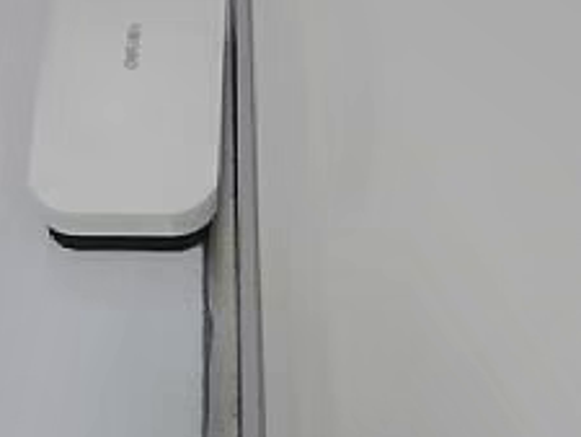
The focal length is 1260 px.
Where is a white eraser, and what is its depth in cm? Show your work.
Location: (127, 117)
Edges: (41, 93), (221, 102)
Size in the image = sqrt((221 - 41)^2 + (102 - 93)^2) = 180 px
True size ≈ 6.3 cm
Distance = focal length * true size / size in the image = 1260 * 6.3 / 180 = 44.1 cm
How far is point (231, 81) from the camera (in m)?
0.47
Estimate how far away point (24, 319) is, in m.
0.40
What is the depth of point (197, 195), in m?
0.41
